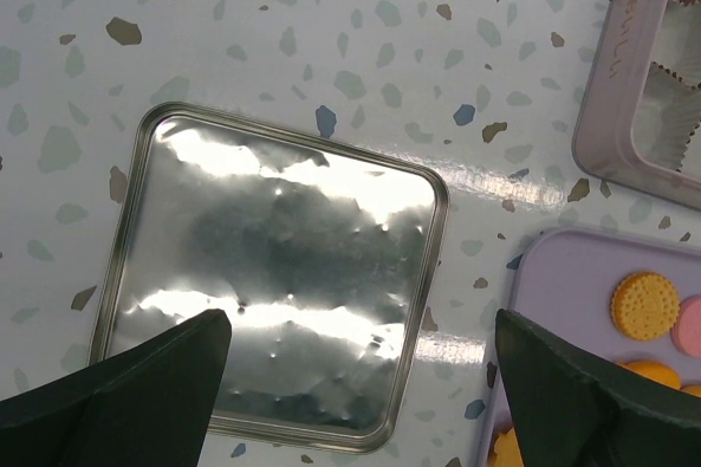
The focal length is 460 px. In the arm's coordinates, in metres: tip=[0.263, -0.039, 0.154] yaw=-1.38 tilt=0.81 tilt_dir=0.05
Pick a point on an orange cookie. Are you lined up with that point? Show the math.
Orange cookie: at (644, 307)
Spot straight below the gripper: (336, 270)
Gap right in the picture ≈ 0.209 m
Gap up in the picture ≈ -0.028 m
Picture right, in the arm's axes = (cos(yaw), sin(yaw)) = (cos(-1.38), sin(-1.38)) = (0.190, -0.982)
Picture up, in the arm's axes = (-sin(yaw), cos(yaw)) = (0.982, 0.190)
Move = gap right × picture right + gap up × picture up = 0.209 × (0.190, -0.982) + (-0.028) × (0.982, 0.190) = (0.012, -0.211) m
Goal = tip + move = (0.263, -0.039) + (0.012, -0.211) = (0.275, -0.250) m
Length of the move = √(0.012² + (-0.211)²) = 0.211 m
Lined up (within 0.02 m)? 0.211 ≥ 0.02, so no
